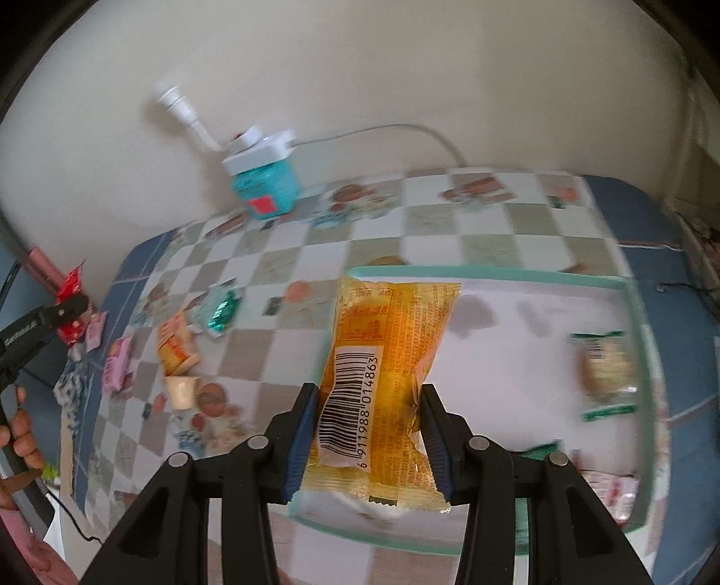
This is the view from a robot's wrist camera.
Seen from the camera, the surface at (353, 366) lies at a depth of 4 in.
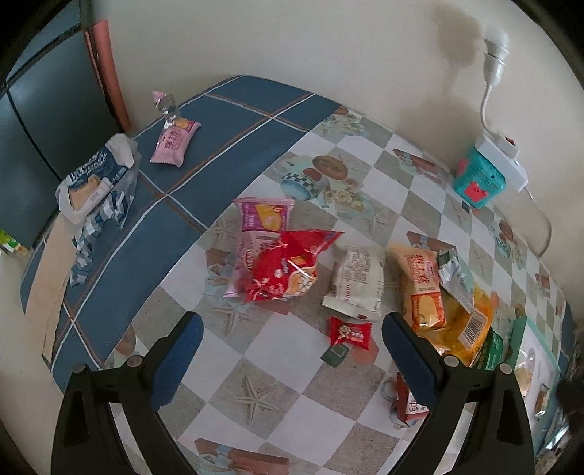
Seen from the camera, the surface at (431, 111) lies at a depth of 11 in.
